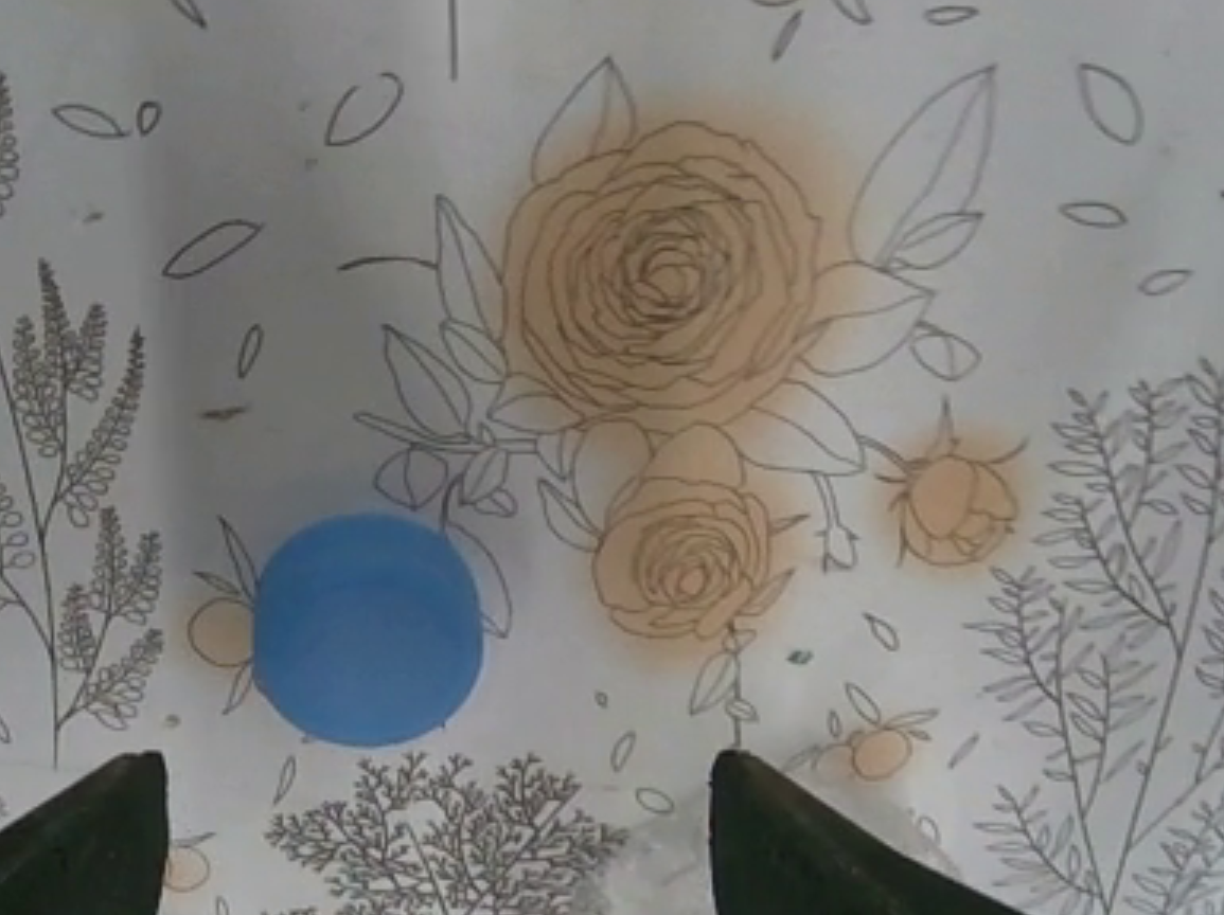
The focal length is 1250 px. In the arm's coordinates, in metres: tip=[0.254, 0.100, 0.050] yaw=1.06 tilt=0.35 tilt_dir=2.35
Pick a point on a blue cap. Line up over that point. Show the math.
Blue cap: at (364, 602)
Where the gripper would land: (418, 664)
Gap right in the picture: about -0.007 m
Gap up in the picture: about 0.009 m
Picture right, in the arm's axes = (cos(yaw), sin(yaw)) = (cos(1.06), sin(1.06)) = (0.489, 0.872)
Picture up, in the arm's axes = (-sin(yaw), cos(yaw)) = (-0.872, 0.489)
Move = gap right * picture right + gap up * picture up = -0.007 * (0.489, 0.872) + 0.009 * (-0.872, 0.489) = (-0.011, -0.002) m
New position = tip + move = (0.254, 0.100) + (-0.011, -0.002) = (0.243, 0.098) m
Distance to move = sqrt((-0.011)^2 + (-0.002)^2) = 0.011 m
Lined up before moving (within 0.02 m)? 0.011 < 0.02, so yes
